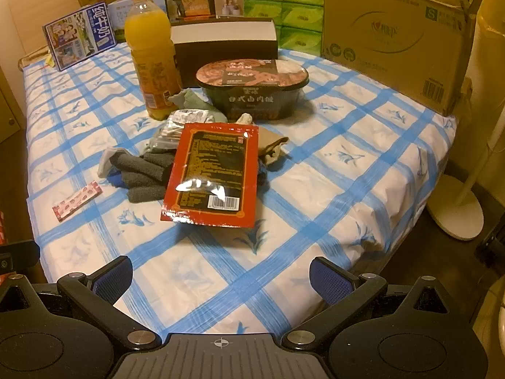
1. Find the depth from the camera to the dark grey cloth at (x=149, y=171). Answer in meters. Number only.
0.392
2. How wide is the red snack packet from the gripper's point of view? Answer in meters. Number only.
0.110
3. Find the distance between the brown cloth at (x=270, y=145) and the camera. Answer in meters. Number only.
0.404
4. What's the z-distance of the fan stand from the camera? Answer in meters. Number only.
0.788
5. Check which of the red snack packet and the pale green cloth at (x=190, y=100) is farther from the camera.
pale green cloth
